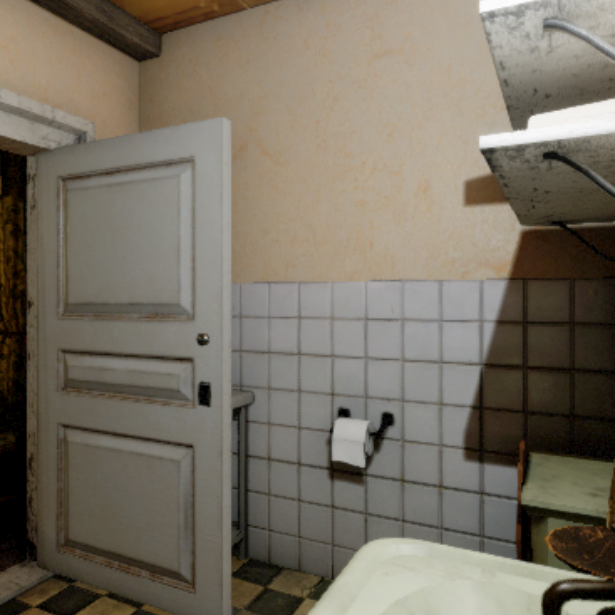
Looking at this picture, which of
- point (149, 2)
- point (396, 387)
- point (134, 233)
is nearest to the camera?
point (134, 233)

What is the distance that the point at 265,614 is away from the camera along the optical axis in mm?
2373

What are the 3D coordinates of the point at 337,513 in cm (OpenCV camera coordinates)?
(14, 101, 266)

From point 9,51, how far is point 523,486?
2751 millimetres

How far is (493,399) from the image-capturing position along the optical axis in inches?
92.8

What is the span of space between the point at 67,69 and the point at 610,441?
301 cm

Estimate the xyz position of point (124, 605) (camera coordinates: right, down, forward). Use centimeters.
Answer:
(-83, 134, 240)

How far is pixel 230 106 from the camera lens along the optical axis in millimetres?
2872

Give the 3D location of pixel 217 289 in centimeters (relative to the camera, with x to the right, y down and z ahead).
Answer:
(-38, -8, 218)

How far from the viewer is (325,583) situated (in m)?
2.64

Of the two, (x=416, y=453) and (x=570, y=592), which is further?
(x=416, y=453)

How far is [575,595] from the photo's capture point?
76 cm

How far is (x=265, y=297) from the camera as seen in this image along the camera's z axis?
9.20 ft

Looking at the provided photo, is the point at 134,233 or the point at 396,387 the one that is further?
the point at 396,387

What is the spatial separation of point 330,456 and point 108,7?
101 inches

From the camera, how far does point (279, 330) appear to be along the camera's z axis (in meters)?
2.78

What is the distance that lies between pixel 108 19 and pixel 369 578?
9.42ft

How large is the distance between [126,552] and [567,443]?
6.41ft

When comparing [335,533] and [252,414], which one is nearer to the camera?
[335,533]

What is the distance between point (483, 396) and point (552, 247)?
685 mm

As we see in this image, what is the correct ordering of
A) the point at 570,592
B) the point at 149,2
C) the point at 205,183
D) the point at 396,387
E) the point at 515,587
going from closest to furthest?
the point at 570,592 → the point at 515,587 → the point at 205,183 → the point at 396,387 → the point at 149,2

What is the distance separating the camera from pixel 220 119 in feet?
7.07

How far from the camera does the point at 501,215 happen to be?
2326 millimetres
